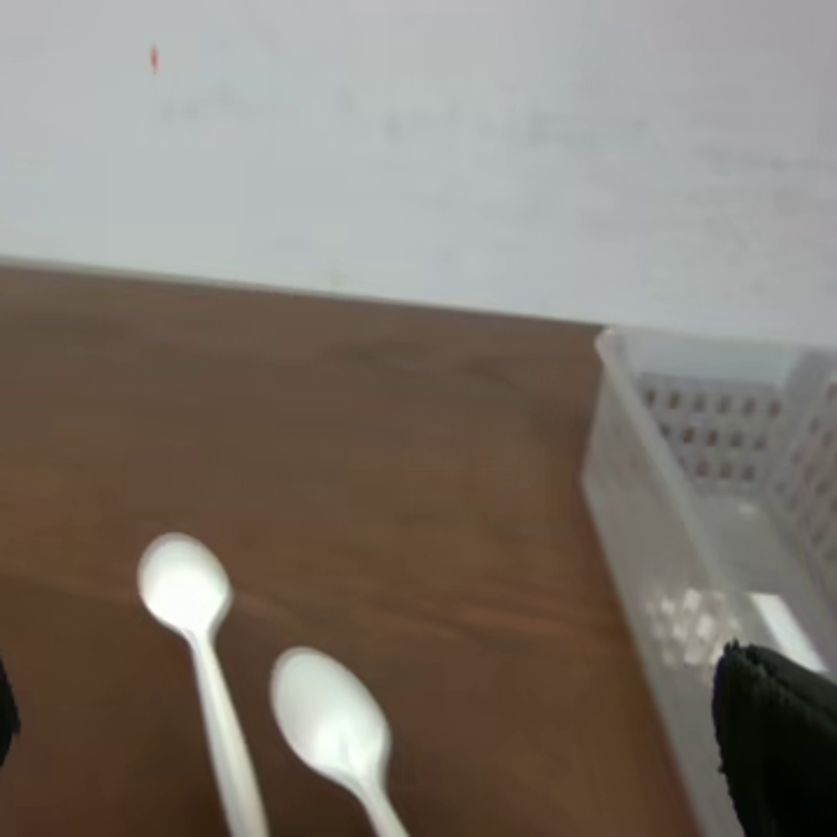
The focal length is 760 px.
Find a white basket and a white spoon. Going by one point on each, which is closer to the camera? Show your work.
White basket: at (810, 538), depth ≈ 37.3 cm
White spoon: at (331, 719), depth ≈ 27.9 cm
Compare the depths: 27.9 < 37.3
Closer: white spoon
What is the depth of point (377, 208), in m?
0.573
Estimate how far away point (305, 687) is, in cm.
29.0
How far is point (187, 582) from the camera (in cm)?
33.1
